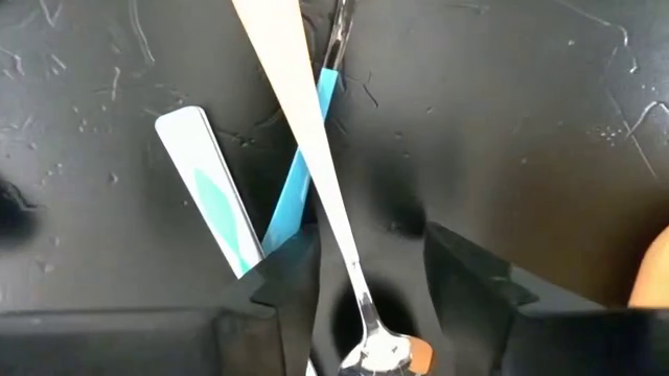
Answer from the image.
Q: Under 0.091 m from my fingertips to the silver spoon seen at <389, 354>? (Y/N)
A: Y
